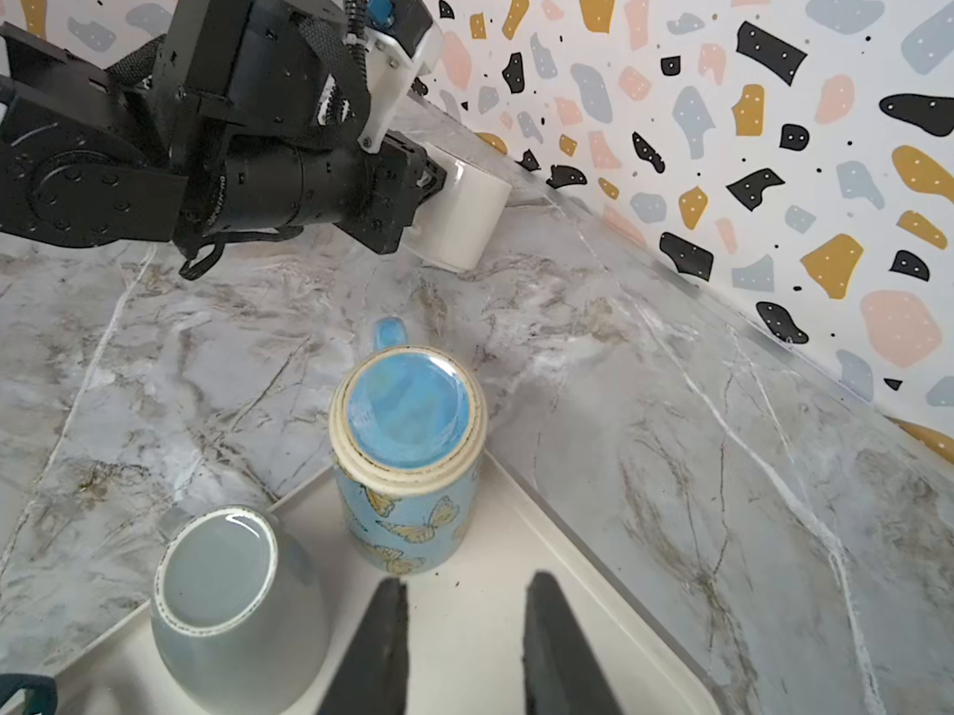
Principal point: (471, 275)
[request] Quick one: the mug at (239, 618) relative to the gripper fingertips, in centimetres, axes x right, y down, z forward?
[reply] (-9.8, 8.7, 15.5)
